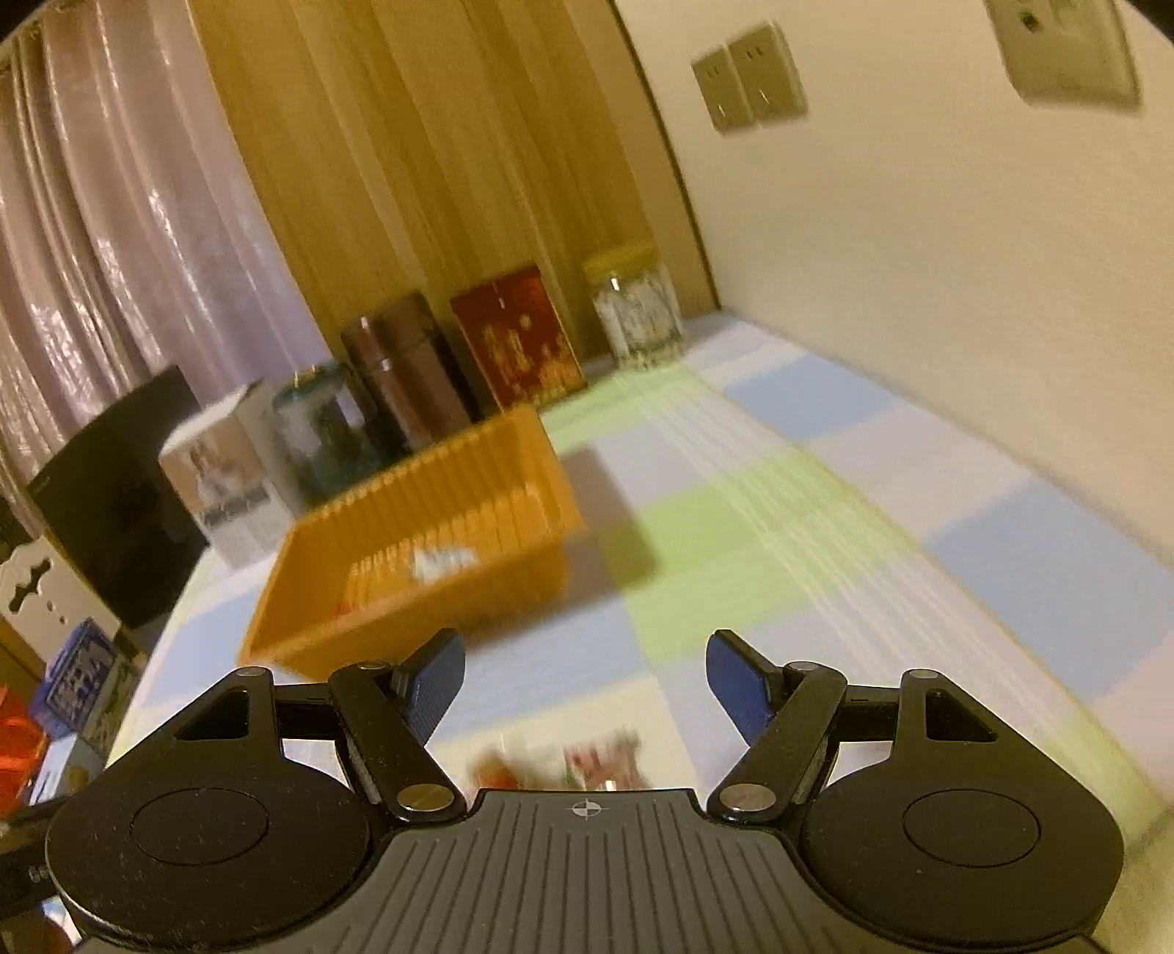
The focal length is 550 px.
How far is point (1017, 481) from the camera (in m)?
0.288
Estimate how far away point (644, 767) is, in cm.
24.9
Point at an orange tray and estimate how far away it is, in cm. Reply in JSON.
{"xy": [360, 558], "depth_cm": 50.9}
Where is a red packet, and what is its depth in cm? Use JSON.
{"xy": [511, 326], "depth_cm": 58.7}
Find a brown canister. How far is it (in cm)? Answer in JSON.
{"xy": [401, 356], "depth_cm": 57.2}
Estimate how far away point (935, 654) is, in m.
0.231
